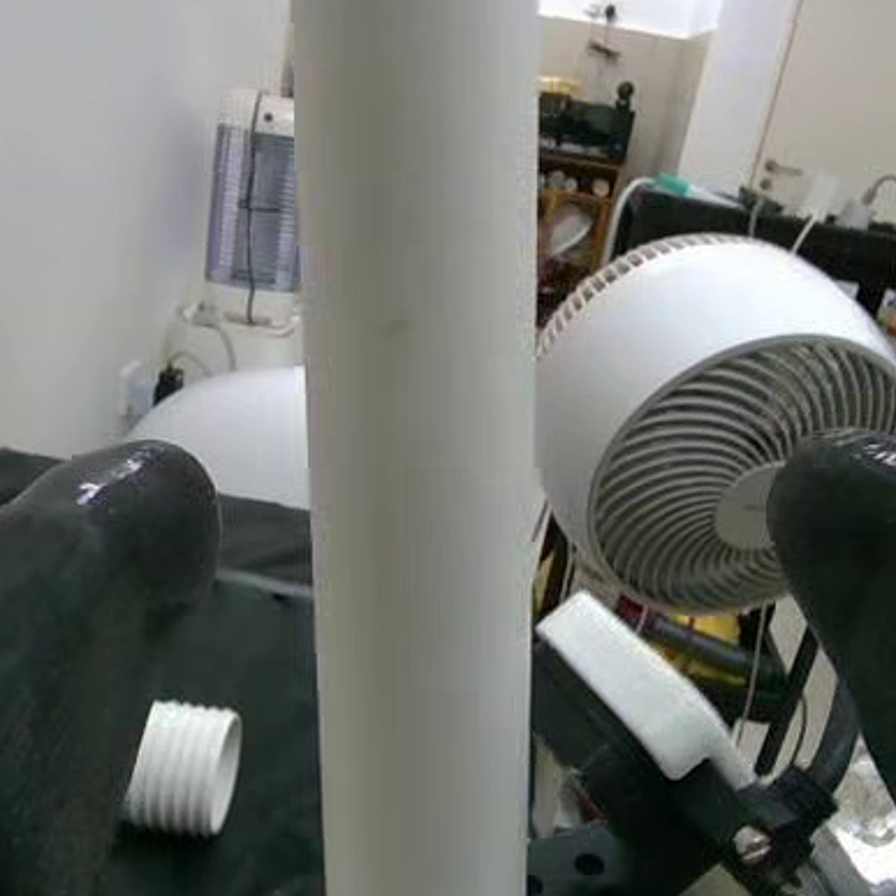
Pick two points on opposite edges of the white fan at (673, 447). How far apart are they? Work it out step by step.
Physical span ≈ 25.3 cm
Edge pixels: (587, 552), (818, 272)
Span in the image = √((818 - 587)² + (552 - 272)²) = 363 px
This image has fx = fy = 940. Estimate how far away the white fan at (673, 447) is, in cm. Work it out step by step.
Distance from the camera = focal length × physical span / span in the image = 940 × 25.3 / 363 = 65.5 cm
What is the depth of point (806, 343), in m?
0.599
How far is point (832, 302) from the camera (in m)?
0.633
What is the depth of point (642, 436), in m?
0.627
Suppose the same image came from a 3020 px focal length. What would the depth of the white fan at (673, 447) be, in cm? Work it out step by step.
Distance from the camera = focal length × physical span / span in the image = 3020 × 25.3 / 363 = 210.5 cm
